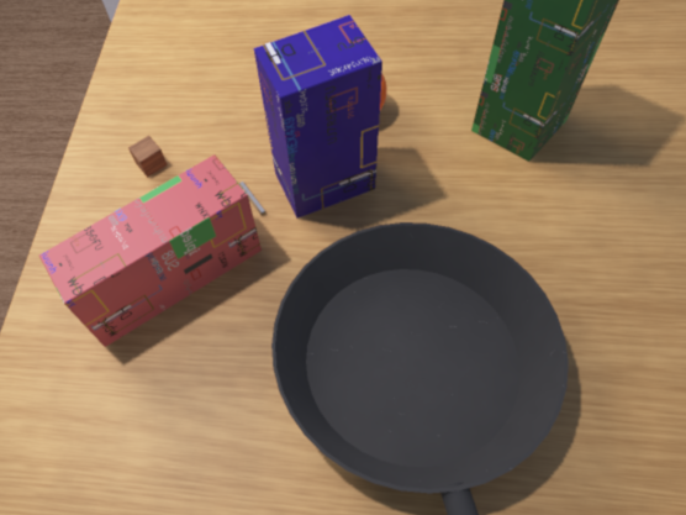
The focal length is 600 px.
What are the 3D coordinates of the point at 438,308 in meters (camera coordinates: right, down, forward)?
(0.087, 0.047, 0.571)

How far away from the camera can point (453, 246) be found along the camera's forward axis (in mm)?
572

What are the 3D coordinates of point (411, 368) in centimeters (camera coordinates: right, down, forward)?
(6.0, 9.9, 54.1)

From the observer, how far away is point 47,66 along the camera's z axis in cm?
202.3

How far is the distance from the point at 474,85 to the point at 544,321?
31.6 cm

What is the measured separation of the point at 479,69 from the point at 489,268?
0.285 meters

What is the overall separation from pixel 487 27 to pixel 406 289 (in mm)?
379

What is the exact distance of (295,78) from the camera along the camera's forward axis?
19.38 inches

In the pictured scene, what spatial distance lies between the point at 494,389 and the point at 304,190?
0.253 metres

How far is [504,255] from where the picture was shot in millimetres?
552

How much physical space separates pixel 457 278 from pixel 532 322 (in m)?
0.080

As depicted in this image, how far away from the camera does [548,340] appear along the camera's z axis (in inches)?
20.56

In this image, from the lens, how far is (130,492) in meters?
0.489

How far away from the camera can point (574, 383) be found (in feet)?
1.767

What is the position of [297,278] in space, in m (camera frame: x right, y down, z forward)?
(-0.041, 0.019, 0.542)

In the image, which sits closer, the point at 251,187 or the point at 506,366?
the point at 506,366

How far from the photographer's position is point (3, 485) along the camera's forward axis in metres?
0.490

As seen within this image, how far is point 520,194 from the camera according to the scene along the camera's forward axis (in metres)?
0.640

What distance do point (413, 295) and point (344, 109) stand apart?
18.4 centimetres
